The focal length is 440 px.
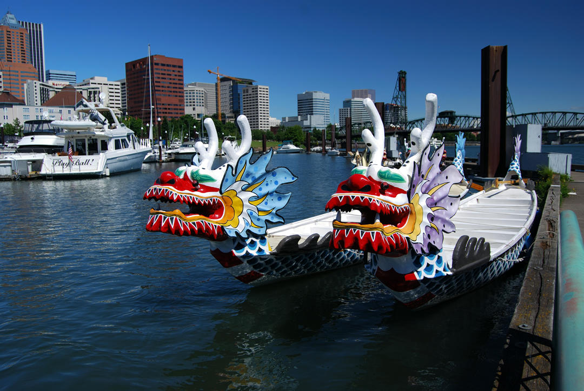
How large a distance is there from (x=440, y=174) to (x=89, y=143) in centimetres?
3567

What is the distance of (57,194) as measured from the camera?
2505 centimetres

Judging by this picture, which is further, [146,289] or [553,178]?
[553,178]

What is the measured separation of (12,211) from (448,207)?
19494 millimetres

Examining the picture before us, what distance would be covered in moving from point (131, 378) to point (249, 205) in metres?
3.46

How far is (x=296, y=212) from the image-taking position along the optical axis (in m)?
19.2

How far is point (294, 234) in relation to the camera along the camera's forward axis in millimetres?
10664

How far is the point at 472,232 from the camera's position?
10.4m

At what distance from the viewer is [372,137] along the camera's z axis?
275 inches

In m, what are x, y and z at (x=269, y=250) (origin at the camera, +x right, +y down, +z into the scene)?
(-0.45, 1.10, 8.79)

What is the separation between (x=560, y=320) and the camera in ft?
5.41

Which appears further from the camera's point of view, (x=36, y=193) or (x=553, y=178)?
(x=36, y=193)

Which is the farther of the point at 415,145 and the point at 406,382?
the point at 415,145

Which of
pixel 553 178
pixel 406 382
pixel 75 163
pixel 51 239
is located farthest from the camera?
pixel 75 163

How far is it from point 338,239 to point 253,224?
247cm

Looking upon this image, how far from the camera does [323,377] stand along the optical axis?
243 inches

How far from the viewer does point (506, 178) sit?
55.1ft

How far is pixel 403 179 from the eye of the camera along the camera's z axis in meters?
6.52

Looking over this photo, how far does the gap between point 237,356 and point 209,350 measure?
51cm

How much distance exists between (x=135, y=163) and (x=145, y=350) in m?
37.5

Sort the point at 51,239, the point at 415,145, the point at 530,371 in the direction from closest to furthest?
the point at 530,371 → the point at 415,145 → the point at 51,239

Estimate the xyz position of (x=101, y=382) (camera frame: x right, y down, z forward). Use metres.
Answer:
(-2.64, 2.59, 6.12)

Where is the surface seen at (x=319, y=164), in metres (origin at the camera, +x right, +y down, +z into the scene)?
(3.64, -4.03, 57.62)
